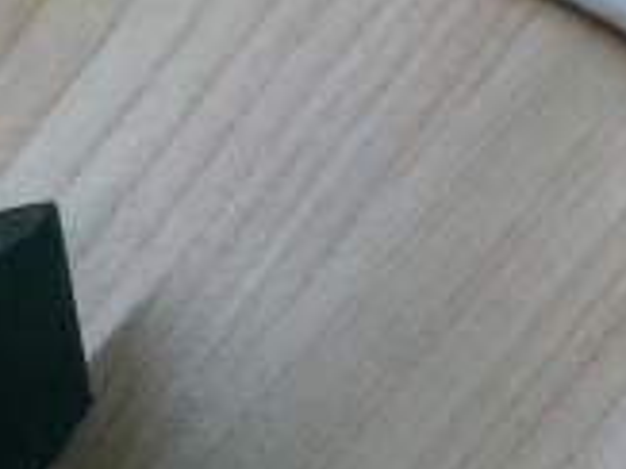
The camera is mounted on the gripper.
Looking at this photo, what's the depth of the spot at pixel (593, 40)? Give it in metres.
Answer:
0.110 metres
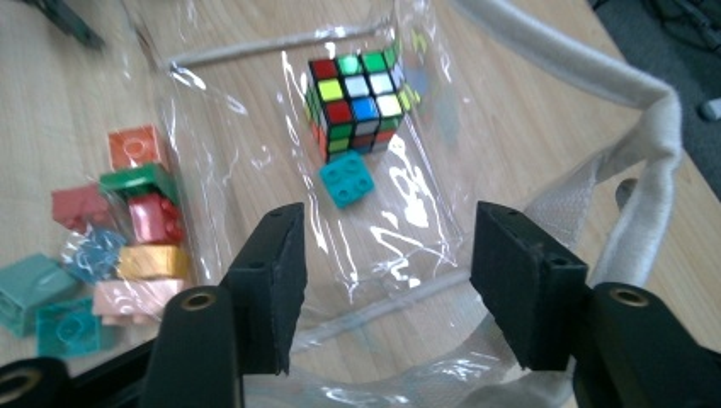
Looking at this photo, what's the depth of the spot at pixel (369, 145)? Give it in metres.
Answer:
0.285 metres
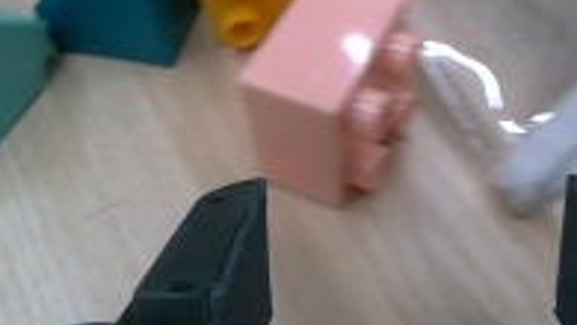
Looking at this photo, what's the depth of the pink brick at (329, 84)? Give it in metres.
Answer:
0.112 metres
